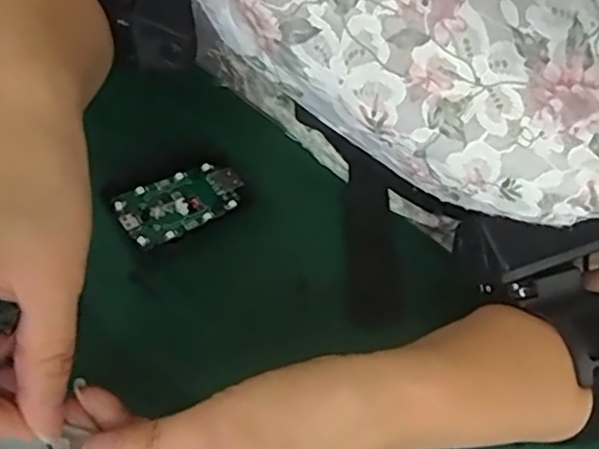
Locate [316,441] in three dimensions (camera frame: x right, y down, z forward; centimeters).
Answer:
(0.6, 7.2, 21.5)

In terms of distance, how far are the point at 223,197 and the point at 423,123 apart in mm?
135

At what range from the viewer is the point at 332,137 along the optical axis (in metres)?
0.359

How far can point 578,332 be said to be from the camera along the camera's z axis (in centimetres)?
26.6

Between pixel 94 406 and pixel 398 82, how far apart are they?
6.65 inches

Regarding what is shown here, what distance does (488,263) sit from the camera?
27.9cm

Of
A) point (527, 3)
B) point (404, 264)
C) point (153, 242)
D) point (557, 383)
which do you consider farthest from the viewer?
point (404, 264)

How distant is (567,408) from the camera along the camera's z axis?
0.848 feet

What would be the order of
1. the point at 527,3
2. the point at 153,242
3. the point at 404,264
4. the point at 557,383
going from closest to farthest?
the point at 527,3
the point at 557,383
the point at 153,242
the point at 404,264

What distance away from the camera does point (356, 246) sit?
13.88 inches

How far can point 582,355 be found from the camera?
10.24 inches

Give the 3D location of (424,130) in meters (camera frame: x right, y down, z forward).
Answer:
(0.045, -0.033, 0.235)

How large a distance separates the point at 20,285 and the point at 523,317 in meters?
0.195

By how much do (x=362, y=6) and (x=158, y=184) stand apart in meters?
0.144

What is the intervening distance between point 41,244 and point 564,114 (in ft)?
0.608

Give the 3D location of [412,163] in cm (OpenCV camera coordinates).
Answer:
(4.4, -2.3, 25.4)

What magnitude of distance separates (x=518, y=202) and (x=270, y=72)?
0.114 metres

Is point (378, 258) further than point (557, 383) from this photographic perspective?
Yes

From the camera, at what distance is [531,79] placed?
0.729ft

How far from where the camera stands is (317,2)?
238 millimetres

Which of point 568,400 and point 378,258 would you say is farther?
point 378,258

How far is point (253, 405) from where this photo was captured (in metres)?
0.221

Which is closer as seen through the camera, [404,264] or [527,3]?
[527,3]
